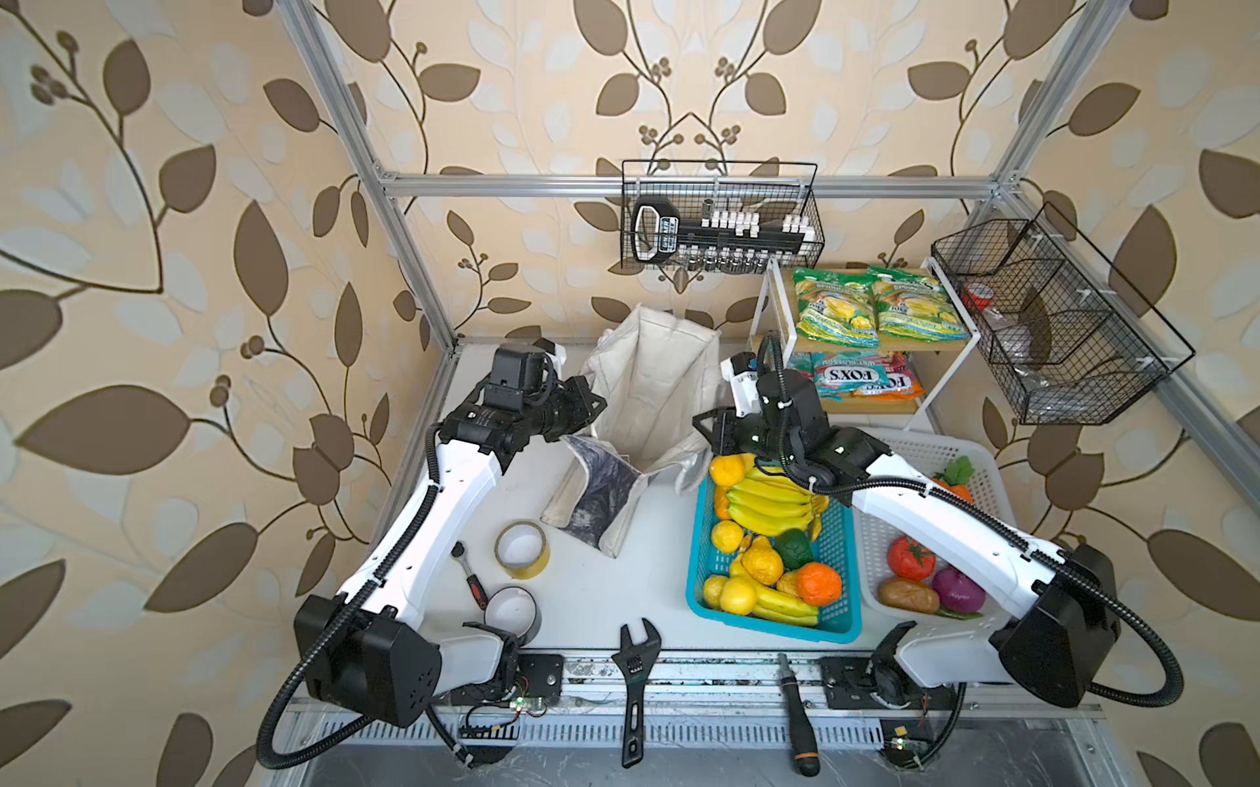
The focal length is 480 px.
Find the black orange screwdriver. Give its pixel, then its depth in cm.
(805, 742), 68.7 cm
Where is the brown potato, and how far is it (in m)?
(903, 593), 0.787 m
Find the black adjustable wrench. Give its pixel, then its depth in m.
(632, 658), 0.768 m
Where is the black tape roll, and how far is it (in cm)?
(522, 642), 79.5 cm
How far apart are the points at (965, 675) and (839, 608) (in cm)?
22.1
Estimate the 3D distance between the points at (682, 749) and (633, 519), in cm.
36.0
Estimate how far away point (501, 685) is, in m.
0.68
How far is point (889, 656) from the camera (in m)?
0.65
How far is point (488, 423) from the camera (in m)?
0.54
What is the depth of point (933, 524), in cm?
48.2
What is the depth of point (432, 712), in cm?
72.6
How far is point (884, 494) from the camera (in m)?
0.51
